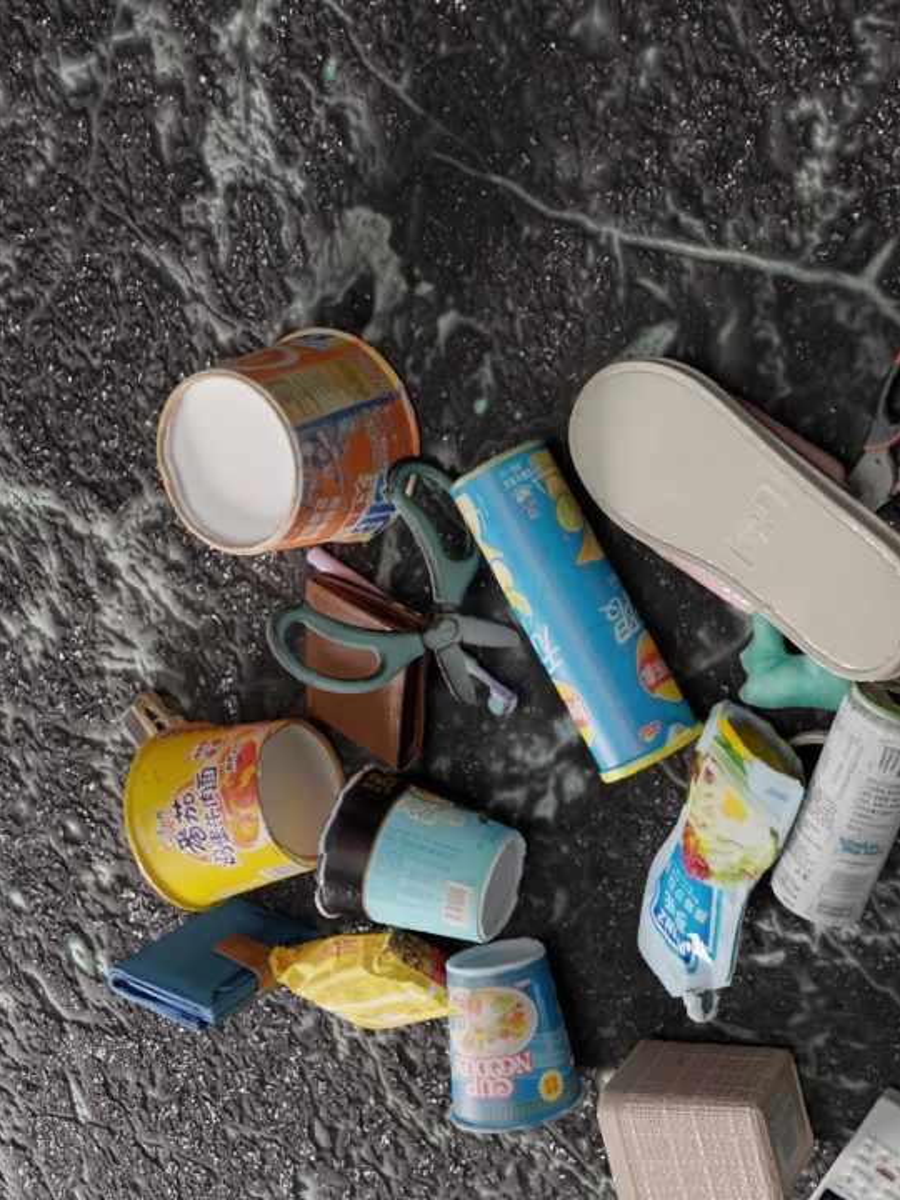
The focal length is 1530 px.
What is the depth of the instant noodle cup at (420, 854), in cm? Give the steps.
Opposite edges: (321, 840), (523, 873)
Real size ~ 14.2 cm
Apparent size = sqrt((523 - 321)**2 + (873 - 840)**2) = 205 px
Distance from the camera = focal length * real size / apparent size = 1530 * 14.2 / 205 = 106.0 cm
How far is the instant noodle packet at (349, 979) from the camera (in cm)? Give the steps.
Opposite edges: (274, 976), (447, 957)
Real size ~ 12.8 cm
Apparent size = sqrt((447 - 274)**2 + (976 - 957)**2) = 174 px
Distance from the camera = focal length * real size / apparent size = 1530 * 12.8 / 174 = 112.6 cm
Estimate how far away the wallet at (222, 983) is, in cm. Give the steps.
Opposite edges: (108, 983), (322, 934)
Real size ~ 16.6 cm
Apparent size = sqrt((322 - 108)**2 + (983 - 934)**2) = 220 px
Distance from the camera = focal length * real size / apparent size = 1530 * 16.6 / 220 = 115.4 cm
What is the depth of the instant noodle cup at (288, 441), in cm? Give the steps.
Opposite edges: (156, 443), (419, 443)
Real size ~ 17.5 cm
Apparent size = 419 - 156 = 263 px
Distance from the camera = focal length * real size / apparent size = 1530 * 17.5 / 263 = 101.8 cm
